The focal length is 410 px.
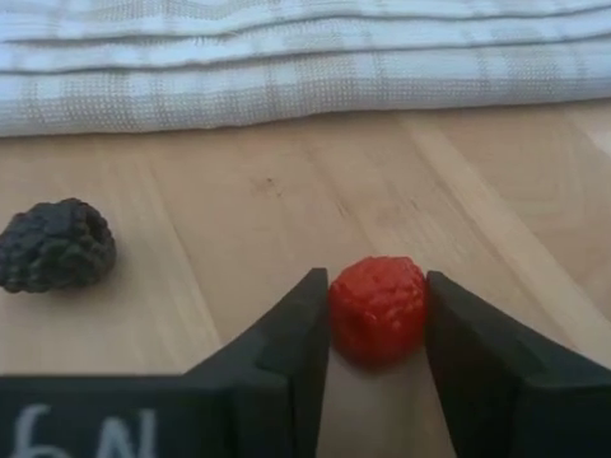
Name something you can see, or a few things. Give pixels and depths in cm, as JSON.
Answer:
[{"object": "dark berry", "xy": [50, 246], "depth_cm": 9.1}, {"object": "wooden table", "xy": [596, 229], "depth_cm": 11.0}, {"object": "folded checked cloth", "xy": [317, 64], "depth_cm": 12.8}, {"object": "red berry", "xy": [378, 309], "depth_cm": 8.9}]

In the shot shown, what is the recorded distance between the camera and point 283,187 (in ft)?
0.386

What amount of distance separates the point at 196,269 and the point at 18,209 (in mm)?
55

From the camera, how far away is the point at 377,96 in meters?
0.129

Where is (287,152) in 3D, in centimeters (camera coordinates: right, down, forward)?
(-0.5, -2.3, 12.4)

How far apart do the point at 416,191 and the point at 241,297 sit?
58mm

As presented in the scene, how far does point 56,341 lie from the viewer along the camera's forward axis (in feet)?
0.296

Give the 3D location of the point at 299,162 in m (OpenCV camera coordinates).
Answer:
(-0.001, -0.020, 0.122)

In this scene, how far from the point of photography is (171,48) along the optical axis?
125mm

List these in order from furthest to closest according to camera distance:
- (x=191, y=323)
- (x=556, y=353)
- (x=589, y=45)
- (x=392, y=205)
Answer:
1. (x=589, y=45)
2. (x=392, y=205)
3. (x=191, y=323)
4. (x=556, y=353)

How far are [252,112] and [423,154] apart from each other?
2.11 inches

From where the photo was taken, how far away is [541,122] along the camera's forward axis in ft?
0.424

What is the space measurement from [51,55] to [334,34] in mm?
83

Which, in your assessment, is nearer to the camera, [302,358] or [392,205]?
[302,358]

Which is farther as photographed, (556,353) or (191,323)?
(191,323)

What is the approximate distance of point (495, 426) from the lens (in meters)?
0.066

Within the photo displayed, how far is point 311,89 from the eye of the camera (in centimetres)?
12.7

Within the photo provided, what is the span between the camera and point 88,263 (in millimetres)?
95
